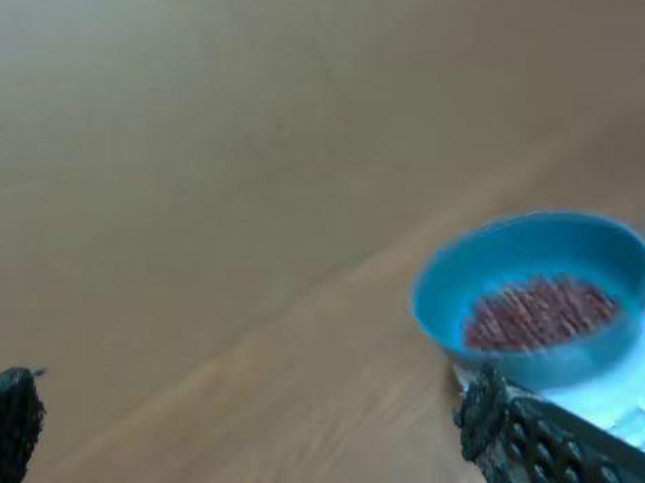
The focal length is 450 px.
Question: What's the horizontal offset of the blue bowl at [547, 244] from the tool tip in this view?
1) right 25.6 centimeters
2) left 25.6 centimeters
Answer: 1

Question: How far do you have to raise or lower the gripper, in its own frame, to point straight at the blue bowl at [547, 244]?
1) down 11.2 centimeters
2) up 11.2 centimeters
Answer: 1

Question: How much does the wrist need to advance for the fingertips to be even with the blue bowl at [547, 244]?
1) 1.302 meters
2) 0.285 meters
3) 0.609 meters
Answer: 2

